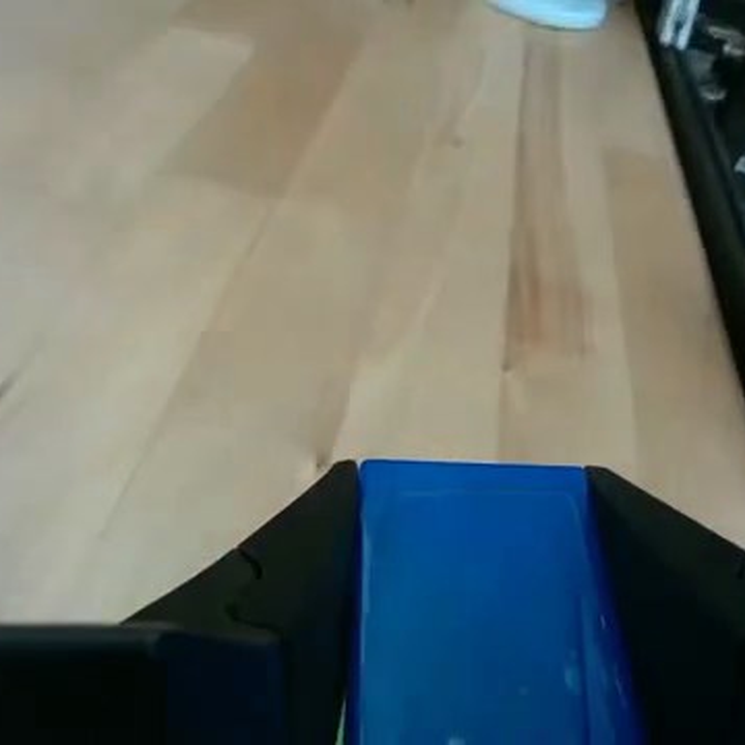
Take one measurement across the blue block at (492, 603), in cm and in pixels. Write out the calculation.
Actual size ≈ 3.2 cm
Opposite edges: (359, 603), (609, 603)
Size in the image = 609 - 359 = 250 px
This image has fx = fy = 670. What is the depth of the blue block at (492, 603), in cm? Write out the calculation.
Depth = focal length × actual size / size in the image = 670 × 3.2 / 250 = 8.6 cm
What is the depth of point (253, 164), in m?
0.276
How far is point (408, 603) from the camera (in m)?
0.080
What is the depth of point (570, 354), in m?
0.246
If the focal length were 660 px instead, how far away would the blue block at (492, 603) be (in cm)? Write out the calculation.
Depth = focal length × actual size / size in the image = 660 × 3.2 / 250 = 8.4 cm
